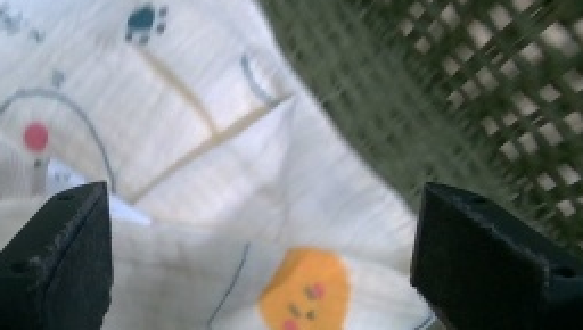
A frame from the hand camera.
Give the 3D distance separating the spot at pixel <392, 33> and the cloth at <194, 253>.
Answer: 0.13 m
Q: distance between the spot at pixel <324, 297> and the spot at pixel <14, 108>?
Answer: 0.13 m
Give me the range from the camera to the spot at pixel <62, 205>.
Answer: 0.09 m
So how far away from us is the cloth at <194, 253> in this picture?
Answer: 0.16 m
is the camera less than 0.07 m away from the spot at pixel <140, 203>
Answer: No
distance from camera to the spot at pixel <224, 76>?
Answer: 0.19 m
